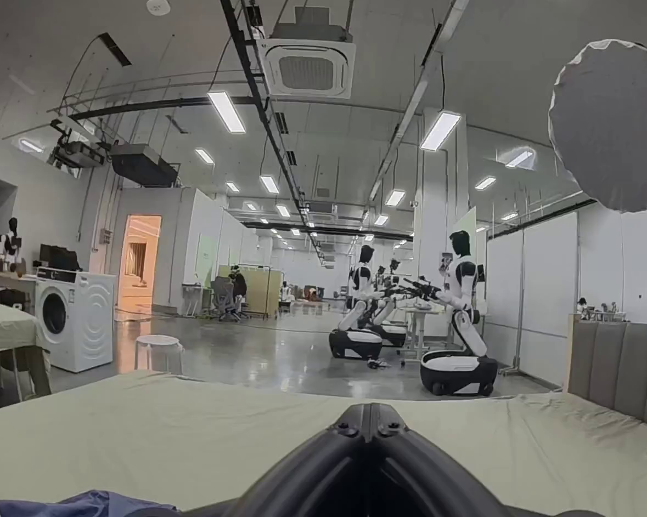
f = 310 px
### How distant is point (600, 377) from the sheet at (205, 438)?
[A] 2.18m
[B] 1.42m
B

### What depth does the camera see the sheet at (205, 438) at?
[A] 0.69m
[B] 1.20m
A

### Distance between point (403, 47) and point (623, 183) please
[A] 4.94m
[B] 8.24m
A

### Can you tell if point (539, 271) is more than 2m away from the camera?
[A] Yes
[B] No
A

### What's the depth to point (547, 70)?
[A] 3.89m
[B] 7.59m
A

### Give me the range from the camera to point (370, 65).
[A] 5.24m
[B] 1.59m
[C] 2.89m
A

### I want to know how far point (604, 327) is from point (539, 271).
[A] 2.37m
[B] 1.15m
A

